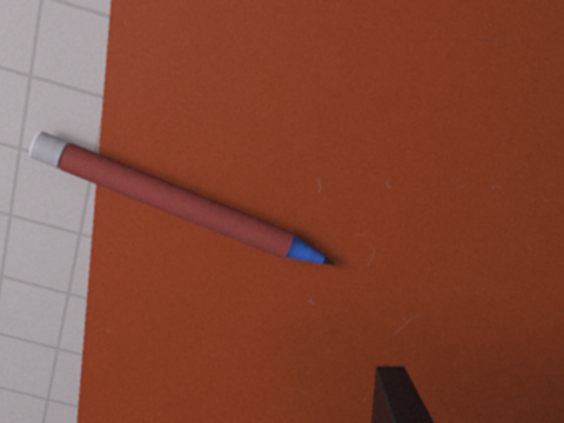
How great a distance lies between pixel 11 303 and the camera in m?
0.22

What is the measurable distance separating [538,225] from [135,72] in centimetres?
15.1

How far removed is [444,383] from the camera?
232 mm

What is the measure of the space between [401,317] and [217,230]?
3.14 inches

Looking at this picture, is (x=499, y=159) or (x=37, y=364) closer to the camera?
(x=499, y=159)

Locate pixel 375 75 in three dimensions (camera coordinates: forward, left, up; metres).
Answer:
(0.189, -0.031, 0.045)

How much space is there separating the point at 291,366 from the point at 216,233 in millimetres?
64

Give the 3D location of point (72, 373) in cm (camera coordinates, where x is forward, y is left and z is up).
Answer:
(22.7, 8.6, -6.6)

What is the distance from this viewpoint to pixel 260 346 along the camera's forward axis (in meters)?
0.22

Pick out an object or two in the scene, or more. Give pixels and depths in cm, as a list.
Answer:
- pen (170,199): 19.1 cm

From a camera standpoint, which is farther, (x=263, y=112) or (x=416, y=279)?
(x=416, y=279)

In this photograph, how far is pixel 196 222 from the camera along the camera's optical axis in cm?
19.6

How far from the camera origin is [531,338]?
8.89 inches

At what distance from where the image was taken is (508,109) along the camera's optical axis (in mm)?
194

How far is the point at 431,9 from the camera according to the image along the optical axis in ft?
0.60

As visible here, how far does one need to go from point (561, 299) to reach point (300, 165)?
0.367 ft

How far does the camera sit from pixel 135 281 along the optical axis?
0.21 meters
